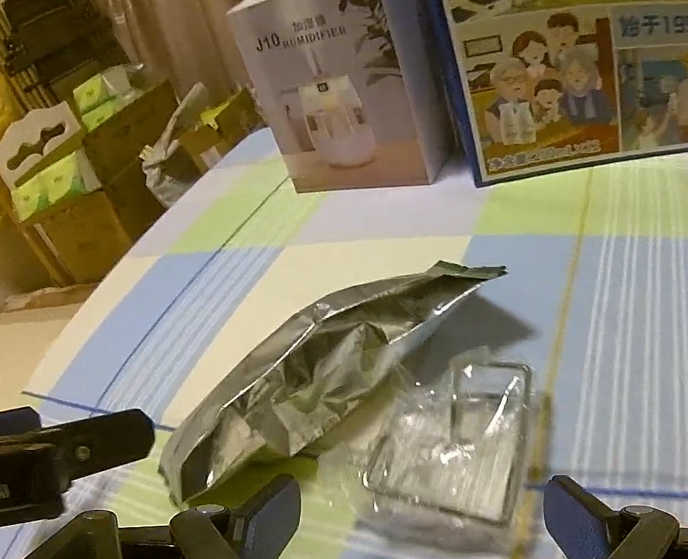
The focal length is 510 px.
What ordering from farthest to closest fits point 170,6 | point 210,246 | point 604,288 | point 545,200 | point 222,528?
point 170,6 > point 210,246 > point 545,200 > point 604,288 > point 222,528

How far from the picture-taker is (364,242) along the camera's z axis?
372 mm

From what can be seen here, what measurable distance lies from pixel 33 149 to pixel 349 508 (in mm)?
1457

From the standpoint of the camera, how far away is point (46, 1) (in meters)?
1.457

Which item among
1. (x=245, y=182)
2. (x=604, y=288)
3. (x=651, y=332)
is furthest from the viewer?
(x=245, y=182)

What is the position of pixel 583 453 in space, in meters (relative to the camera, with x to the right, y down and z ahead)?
(0.097, 0.070, 0.188)

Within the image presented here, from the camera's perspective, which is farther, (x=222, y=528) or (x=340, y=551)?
(x=340, y=551)

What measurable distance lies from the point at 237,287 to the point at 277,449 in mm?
181

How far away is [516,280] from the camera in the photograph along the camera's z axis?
11.28 inches

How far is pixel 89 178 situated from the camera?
1008 mm

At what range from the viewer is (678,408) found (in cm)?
18.5

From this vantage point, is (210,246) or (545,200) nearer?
(545,200)

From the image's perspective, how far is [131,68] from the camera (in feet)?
4.258

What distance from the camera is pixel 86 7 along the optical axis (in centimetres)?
160.1

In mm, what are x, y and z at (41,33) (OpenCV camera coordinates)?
(-1074, -890, 1443)

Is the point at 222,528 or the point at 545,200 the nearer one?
the point at 222,528

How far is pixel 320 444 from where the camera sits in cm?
24.0

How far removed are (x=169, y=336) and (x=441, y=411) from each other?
0.236 m

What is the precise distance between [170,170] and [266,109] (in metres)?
0.738

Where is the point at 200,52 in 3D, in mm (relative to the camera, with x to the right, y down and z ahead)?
(-496, -767, 1582)

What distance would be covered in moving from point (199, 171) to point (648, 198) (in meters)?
0.971

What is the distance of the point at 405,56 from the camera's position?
35.3cm

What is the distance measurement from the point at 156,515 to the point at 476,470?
0.563ft
